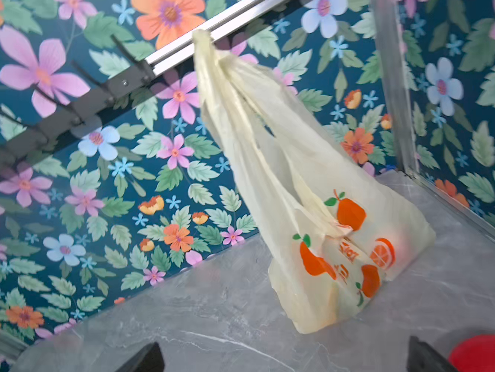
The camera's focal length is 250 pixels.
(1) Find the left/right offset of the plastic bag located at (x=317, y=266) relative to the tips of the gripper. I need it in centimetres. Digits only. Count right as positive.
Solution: 4.1
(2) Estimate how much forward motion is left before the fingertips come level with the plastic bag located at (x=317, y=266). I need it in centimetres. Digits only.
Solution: 16.9
